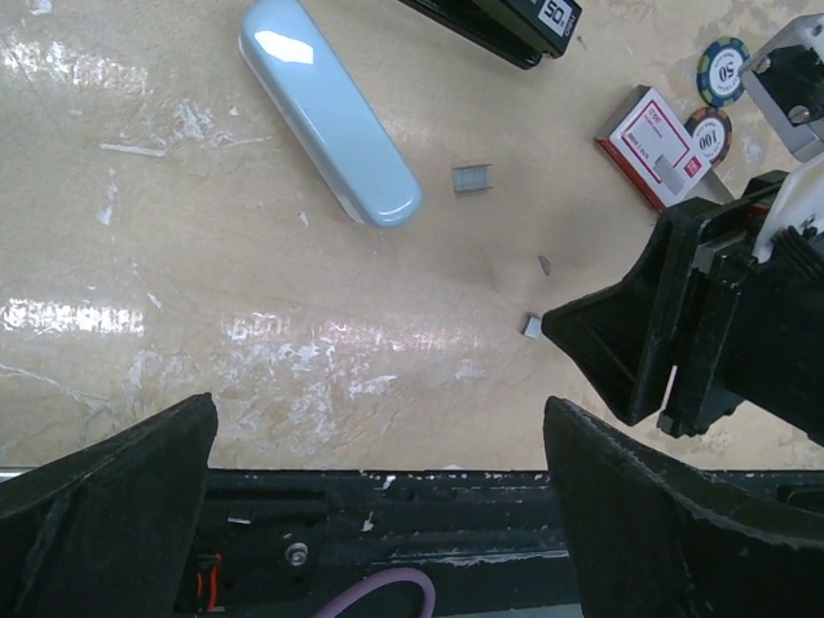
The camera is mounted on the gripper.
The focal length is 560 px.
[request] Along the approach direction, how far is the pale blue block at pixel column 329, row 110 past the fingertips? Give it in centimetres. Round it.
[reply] 13cm
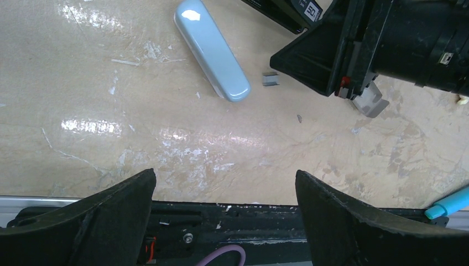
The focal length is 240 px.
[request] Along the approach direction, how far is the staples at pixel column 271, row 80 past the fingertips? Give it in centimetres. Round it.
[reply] 17cm
